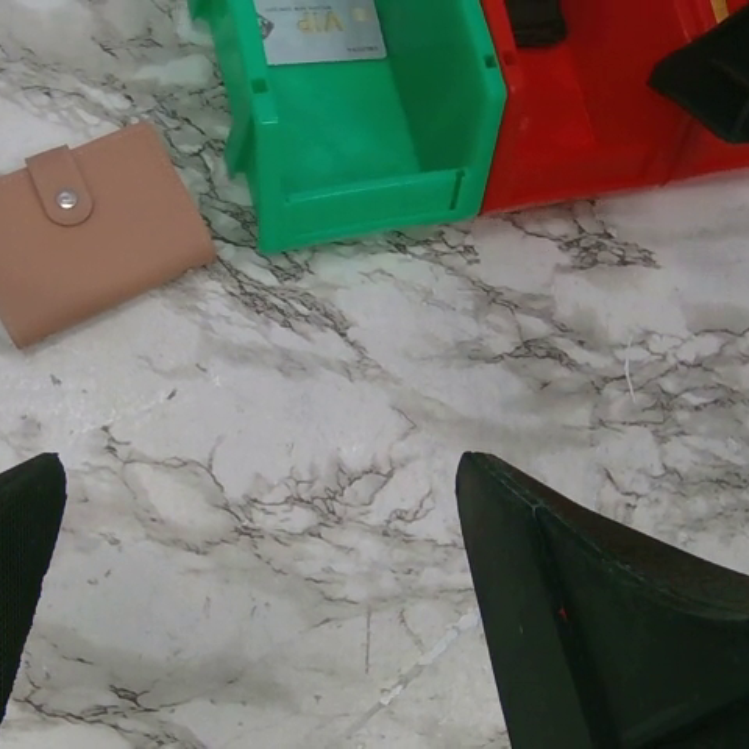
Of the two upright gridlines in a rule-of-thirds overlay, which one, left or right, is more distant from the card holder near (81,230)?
right
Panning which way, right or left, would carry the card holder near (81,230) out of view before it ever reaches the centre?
right
